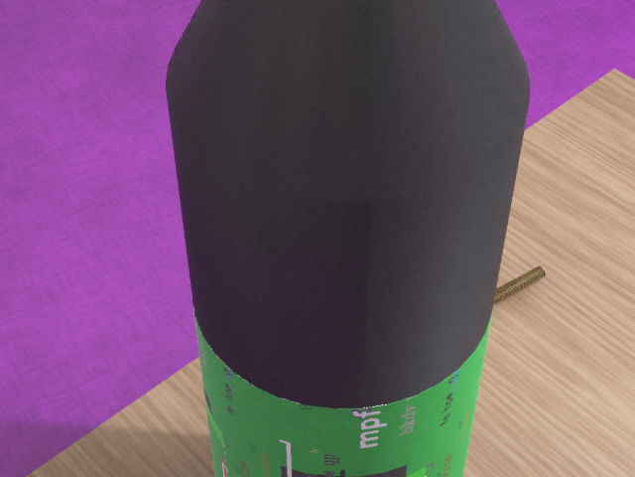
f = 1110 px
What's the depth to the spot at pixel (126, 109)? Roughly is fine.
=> Approximately 62 cm.
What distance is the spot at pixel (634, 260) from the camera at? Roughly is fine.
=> Approximately 54 cm.
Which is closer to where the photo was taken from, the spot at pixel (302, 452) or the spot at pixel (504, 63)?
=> The spot at pixel (504, 63).
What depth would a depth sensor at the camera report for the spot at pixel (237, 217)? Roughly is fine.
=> Approximately 25 cm.
